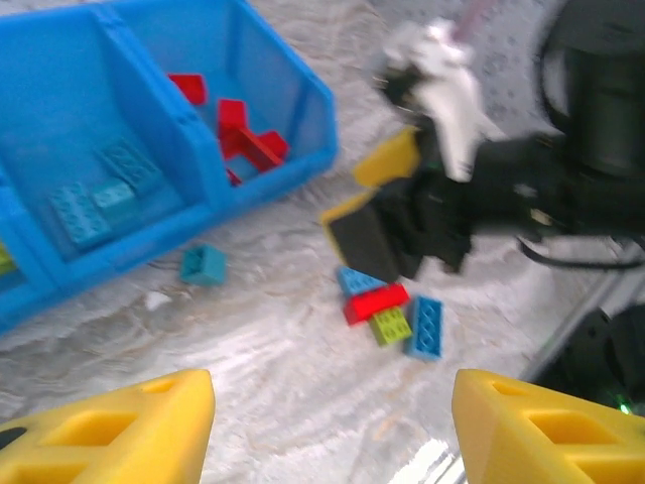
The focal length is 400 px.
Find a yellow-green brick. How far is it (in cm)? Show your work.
Location: (390, 328)
Edges: (373, 332), (406, 320)
Span in pixels = sqrt((406 - 373)**2 + (332 - 320)**2) = 35 px
True span ~ 3.7 cm
Distance = focal length * true span / span in pixels = 400 * 3.7 / 35 = 42.3 cm
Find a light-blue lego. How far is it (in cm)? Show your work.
Location: (424, 345)
Edges: (423, 359), (425, 297)
Span in pixels = sqrt((425 - 423)**2 + (359 - 297)**2) = 62 px
True span ~ 6.7 cm
Distance = focal length * true span / span in pixels = 400 * 6.7 / 62 = 43.2 cm
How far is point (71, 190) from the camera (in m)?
0.383
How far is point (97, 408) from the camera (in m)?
0.071
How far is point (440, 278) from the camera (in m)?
0.477
